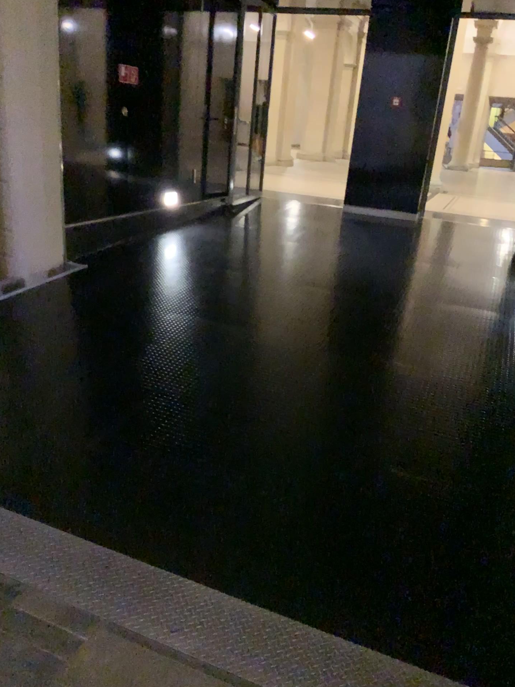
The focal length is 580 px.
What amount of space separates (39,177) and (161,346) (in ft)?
6.97

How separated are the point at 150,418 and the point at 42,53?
3.22m

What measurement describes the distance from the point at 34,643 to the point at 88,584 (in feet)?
0.82

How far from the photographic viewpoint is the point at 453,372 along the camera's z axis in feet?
11.6

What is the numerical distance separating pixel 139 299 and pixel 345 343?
5.32 ft

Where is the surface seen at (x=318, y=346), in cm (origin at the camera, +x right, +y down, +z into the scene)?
(40, 2, 383)

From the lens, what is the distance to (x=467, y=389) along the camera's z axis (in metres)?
3.37

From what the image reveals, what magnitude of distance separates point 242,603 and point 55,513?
32.3 inches

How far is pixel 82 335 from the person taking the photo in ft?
12.3

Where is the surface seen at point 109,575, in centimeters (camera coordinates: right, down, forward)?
(-50, 79, 197)

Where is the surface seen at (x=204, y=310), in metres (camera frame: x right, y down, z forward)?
(-0.40, -0.25, 4.29)

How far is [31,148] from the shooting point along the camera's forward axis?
469 cm

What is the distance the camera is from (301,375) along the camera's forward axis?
11.3 ft

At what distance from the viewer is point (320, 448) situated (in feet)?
9.07

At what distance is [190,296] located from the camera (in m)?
4.53

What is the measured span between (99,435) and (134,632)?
1.13 metres

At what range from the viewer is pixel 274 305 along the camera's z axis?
4449 mm

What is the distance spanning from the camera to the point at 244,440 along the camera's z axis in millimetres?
2780
